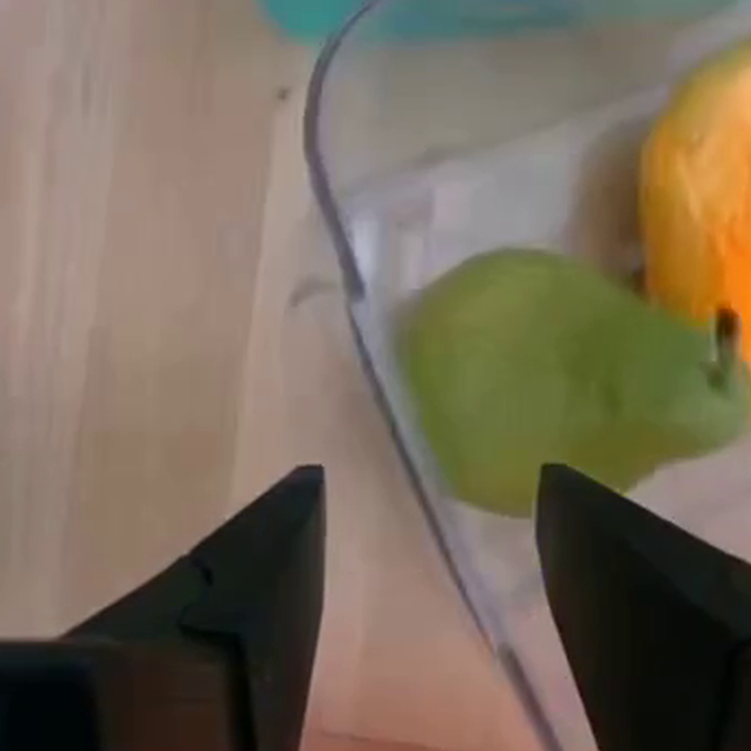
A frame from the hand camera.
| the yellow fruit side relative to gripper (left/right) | right |
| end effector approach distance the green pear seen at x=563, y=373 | 70 mm |
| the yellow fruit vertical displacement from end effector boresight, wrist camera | up 40 mm |
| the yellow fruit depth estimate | 194 mm |
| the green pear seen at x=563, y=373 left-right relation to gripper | right |
